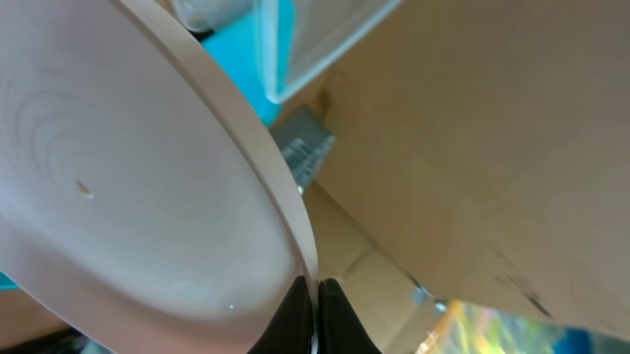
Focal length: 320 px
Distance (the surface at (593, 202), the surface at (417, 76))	12.3 inches
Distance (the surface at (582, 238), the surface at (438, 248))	15.9 inches
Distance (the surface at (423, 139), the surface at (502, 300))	21.0 inches
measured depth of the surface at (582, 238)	19.7 inches
